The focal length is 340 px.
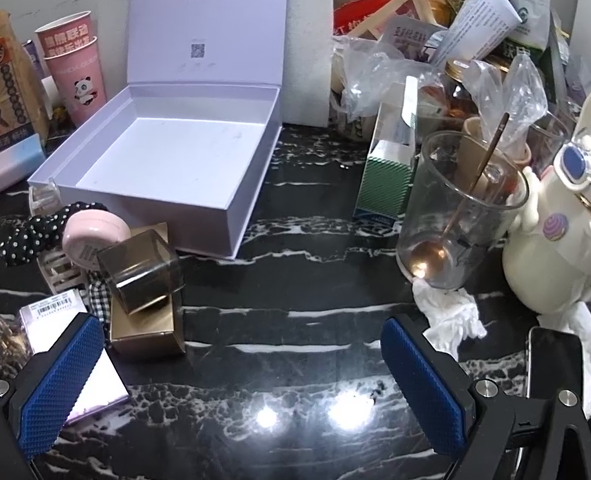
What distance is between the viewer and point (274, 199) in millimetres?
338

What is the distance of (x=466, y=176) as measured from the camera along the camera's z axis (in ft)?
0.869

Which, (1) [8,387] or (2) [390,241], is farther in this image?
(2) [390,241]

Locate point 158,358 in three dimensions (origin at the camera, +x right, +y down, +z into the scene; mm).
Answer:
(-97, 89, 222)

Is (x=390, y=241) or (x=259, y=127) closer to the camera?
(x=390, y=241)

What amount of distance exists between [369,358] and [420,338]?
15.0cm

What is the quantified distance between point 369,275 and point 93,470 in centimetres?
26.4

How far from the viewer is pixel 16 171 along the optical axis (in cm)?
32.7

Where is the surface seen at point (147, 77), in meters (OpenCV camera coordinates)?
(-0.200, -0.225, 0.393)

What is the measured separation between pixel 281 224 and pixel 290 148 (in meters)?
0.125

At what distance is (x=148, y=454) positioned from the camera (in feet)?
0.573

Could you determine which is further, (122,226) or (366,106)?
(366,106)

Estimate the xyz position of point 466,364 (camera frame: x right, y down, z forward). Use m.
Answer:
(0.138, 0.098, 0.230)

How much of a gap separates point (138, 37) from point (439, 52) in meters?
0.430

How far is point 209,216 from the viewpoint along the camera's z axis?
251 mm

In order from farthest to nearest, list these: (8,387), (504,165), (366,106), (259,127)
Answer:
(259,127) → (366,106) → (504,165) → (8,387)

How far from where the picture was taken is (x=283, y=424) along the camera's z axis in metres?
0.200

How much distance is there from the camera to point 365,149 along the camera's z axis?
0.406 meters

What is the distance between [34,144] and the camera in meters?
0.347

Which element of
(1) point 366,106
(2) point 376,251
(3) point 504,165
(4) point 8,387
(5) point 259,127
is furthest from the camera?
(5) point 259,127

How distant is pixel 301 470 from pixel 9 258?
24.3cm

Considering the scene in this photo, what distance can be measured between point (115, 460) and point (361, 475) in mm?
162

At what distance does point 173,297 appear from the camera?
219 millimetres
